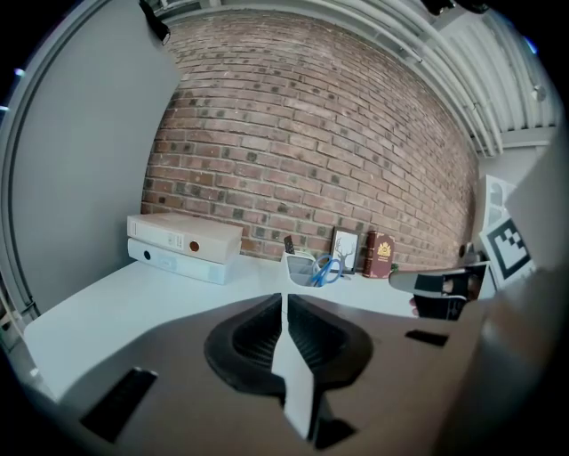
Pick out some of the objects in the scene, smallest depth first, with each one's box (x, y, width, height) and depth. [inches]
beige binder: [127, 213, 116, 51], 11.3 in
blue scissors: [311, 255, 32, 32], 11.6 in
white pen holder: [281, 252, 38, 35], 14.9 in
dark red book: [363, 231, 32, 48], 22.5 in
framed tree picture: [331, 227, 28, 47], 23.0 in

